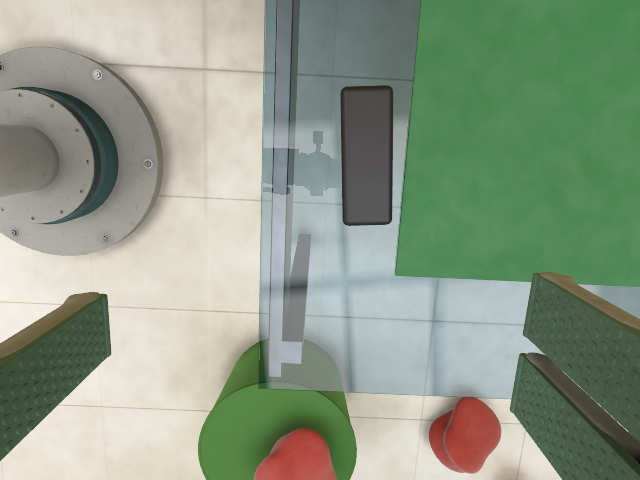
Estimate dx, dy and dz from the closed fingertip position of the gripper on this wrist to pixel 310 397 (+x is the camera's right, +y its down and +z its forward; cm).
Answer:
(-2.2, 35.0, 88.2)

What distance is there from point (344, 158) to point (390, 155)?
53 mm

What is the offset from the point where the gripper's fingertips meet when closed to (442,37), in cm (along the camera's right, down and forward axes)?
(13.7, -26.1, 30.0)

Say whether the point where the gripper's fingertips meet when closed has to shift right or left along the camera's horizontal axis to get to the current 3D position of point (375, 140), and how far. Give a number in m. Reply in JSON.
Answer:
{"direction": "right", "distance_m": 0.065}

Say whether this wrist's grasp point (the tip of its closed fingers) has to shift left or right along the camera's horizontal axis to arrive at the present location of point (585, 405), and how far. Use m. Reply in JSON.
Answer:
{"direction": "right", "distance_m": 0.087}

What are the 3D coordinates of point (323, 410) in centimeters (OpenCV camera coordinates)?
(0.9, 42.3, 106.2)

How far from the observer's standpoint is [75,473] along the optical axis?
1451 millimetres

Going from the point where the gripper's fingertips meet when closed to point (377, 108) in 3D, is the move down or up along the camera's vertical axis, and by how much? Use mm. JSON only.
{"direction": "up", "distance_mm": 185}

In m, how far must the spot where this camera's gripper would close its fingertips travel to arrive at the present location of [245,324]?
1.202

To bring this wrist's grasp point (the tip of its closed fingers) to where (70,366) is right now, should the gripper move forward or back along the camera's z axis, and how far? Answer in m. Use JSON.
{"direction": "back", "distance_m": 0.026}

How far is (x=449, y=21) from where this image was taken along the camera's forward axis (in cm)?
46.8

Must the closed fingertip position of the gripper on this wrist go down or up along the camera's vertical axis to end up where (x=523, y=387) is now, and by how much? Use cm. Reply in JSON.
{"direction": "down", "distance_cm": 2.1}

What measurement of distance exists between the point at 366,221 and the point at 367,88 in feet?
0.493

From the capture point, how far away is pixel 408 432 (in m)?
1.420

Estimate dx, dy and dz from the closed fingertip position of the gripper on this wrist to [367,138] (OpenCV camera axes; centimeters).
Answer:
(5.6, -15.3, 31.6)

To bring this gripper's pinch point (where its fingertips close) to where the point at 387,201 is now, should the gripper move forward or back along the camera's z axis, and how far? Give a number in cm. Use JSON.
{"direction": "forward", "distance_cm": 33.2}

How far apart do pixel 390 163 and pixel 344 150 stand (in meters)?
0.055

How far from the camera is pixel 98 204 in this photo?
116.8 centimetres

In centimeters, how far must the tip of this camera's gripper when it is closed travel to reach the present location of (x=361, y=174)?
34.8

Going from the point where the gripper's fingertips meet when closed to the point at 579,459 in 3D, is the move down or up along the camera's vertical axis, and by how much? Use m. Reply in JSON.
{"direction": "down", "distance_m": 0.030}
